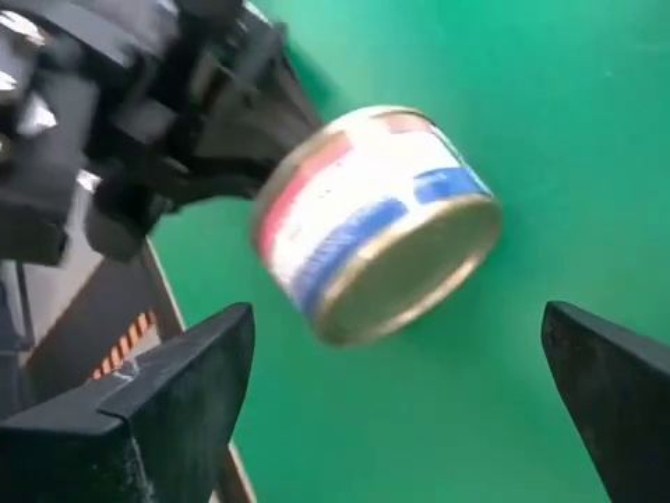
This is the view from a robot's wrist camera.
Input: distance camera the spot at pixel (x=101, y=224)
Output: 20.3 centimetres
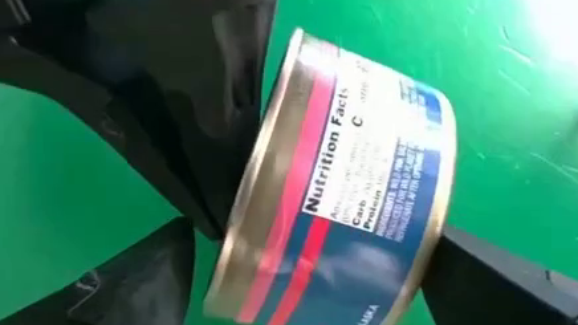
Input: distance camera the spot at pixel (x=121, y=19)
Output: 6.8 centimetres
